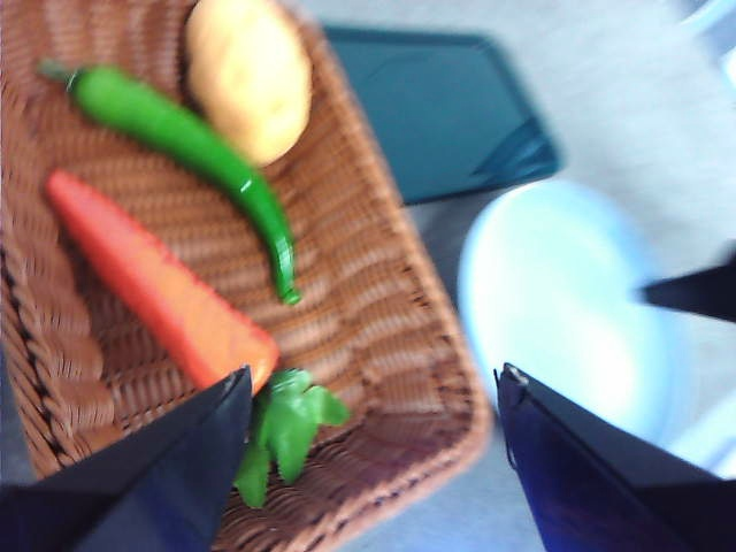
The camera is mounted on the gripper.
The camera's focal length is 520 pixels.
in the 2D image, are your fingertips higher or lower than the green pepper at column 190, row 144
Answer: lower
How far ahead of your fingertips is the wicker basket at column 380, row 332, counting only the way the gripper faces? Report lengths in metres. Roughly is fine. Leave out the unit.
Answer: 0.15
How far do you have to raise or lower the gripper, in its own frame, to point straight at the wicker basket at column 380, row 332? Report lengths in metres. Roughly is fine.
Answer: 0.06 down
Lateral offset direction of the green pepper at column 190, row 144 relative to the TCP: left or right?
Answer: left
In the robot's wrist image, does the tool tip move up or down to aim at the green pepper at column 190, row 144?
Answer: up
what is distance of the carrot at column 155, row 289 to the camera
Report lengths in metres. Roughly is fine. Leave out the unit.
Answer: 0.24
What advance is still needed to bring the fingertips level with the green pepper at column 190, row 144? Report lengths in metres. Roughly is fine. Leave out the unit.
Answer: 0.17
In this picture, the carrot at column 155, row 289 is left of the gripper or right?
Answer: left
